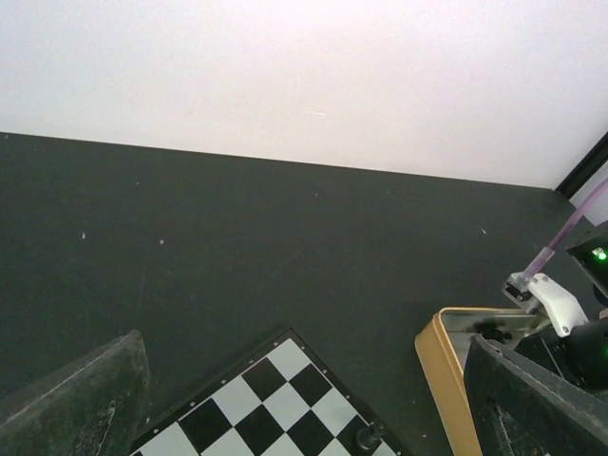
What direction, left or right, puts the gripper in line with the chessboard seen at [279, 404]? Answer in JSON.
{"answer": "left"}
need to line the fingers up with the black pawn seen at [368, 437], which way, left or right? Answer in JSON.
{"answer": "right"}
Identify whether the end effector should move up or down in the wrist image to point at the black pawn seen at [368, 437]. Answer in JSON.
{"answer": "down"}
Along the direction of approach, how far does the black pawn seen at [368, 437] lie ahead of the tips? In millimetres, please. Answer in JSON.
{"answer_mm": 145}
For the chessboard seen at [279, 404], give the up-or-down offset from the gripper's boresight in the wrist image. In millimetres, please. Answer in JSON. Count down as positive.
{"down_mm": 212}
